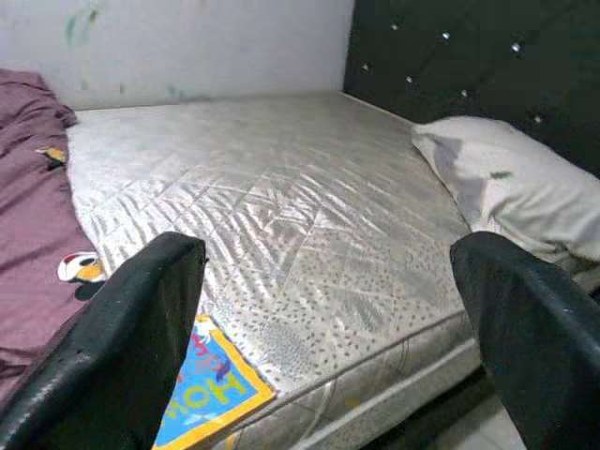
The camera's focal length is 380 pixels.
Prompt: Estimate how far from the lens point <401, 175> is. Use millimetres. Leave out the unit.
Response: 1105

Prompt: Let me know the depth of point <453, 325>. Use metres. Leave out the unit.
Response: 0.637

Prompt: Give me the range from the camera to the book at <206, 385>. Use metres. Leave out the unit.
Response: 0.482

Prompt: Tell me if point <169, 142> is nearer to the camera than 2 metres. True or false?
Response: true

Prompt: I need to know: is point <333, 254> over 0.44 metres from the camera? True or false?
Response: true

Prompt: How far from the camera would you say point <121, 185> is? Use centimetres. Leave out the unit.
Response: 90.9

